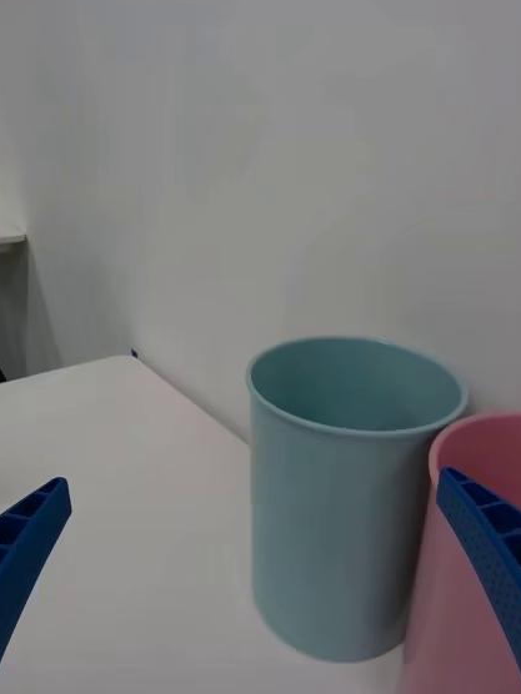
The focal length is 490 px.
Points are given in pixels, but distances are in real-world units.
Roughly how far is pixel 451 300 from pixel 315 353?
4.88 inches

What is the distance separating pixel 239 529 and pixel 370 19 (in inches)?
19.60

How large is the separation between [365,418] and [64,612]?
0.322 metres

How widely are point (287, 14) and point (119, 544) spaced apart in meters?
0.556

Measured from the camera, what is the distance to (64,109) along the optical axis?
1.006 metres

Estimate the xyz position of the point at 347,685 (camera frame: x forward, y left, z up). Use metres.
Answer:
(0.377, -0.068, -0.263)

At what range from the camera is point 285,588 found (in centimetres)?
38.6

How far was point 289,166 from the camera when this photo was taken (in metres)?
0.516

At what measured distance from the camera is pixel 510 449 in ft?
1.086

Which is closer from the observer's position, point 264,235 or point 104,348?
point 264,235

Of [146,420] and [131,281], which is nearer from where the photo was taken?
[146,420]

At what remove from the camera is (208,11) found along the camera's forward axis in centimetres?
56.8

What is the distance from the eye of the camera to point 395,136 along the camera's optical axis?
0.408 meters

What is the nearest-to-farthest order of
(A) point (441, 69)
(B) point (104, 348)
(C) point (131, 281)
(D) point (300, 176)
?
(A) point (441, 69) → (D) point (300, 176) → (C) point (131, 281) → (B) point (104, 348)

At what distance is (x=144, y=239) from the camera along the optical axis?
2.734ft

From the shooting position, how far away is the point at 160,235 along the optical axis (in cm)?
77.9

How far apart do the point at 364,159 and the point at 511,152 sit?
13.3 centimetres

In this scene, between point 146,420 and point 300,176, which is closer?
point 300,176

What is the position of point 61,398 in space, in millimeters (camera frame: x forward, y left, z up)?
(781, 319, -83)

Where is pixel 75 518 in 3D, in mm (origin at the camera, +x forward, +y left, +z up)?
(535, 204, -190)

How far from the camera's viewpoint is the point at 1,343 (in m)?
2.289

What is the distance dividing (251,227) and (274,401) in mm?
246

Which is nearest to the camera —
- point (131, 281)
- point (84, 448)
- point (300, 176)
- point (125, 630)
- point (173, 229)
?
point (125, 630)
